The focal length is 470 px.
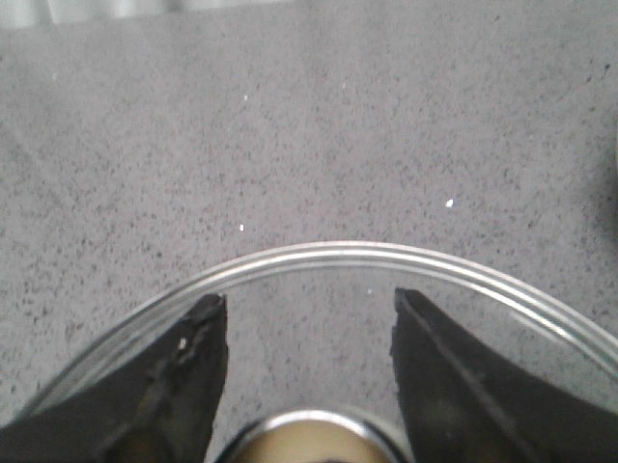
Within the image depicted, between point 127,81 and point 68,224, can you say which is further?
point 127,81

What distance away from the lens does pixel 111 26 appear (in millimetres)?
529

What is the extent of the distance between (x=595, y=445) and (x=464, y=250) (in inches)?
7.01

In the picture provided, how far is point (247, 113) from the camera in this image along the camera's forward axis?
351 millimetres

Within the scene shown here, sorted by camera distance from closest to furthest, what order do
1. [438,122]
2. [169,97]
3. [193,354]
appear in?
1. [193,354]
2. [438,122]
3. [169,97]

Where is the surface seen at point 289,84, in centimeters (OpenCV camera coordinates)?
(-1.6, -10.2, 38.1)

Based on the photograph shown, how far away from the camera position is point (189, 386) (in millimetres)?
81

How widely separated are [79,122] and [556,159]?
331mm

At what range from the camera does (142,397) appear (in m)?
0.068

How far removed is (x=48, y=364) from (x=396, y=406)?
0.473ft

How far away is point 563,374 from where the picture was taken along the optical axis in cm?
17.5

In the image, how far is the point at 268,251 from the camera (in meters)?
0.239

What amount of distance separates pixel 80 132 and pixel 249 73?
0.462ft

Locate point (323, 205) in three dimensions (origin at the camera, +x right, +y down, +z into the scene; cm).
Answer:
(0.8, -0.4, 26.2)

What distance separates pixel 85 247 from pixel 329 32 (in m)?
0.309

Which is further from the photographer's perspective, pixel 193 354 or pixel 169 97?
pixel 169 97

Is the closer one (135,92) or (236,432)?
(236,432)

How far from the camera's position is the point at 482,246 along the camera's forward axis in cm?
22.7

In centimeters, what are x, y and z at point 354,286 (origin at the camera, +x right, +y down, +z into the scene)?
(2.1, 3.4, 21.6)

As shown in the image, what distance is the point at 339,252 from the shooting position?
23.4 cm

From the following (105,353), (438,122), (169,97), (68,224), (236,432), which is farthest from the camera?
(169,97)

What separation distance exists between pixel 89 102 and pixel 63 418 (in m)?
0.379

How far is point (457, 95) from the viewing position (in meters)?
0.340
